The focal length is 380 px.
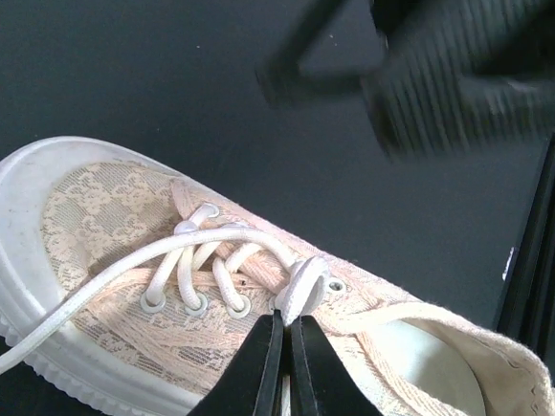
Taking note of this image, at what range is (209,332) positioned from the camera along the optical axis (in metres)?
0.14

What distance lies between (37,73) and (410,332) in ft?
0.86

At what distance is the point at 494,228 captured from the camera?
1.057 feet

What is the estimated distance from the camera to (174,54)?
29.4cm

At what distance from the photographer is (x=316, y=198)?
264 millimetres

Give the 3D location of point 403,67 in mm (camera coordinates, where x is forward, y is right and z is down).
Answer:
(64, 22, -24)

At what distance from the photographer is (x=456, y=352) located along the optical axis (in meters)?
0.16

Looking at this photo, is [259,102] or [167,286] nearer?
[167,286]

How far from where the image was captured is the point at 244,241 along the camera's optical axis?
6.00 inches

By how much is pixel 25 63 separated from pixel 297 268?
8.83 inches

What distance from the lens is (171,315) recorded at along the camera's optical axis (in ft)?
0.45

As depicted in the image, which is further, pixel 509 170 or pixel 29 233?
pixel 509 170

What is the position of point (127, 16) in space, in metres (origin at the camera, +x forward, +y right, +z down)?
(0.300, -0.121, -0.154)

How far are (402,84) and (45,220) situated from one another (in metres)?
0.13

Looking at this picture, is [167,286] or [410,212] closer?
[167,286]

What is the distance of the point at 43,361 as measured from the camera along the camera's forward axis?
13.5 centimetres

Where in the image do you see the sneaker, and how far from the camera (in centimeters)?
[101, 213], 15.6 centimeters

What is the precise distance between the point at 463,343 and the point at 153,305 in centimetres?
12.3
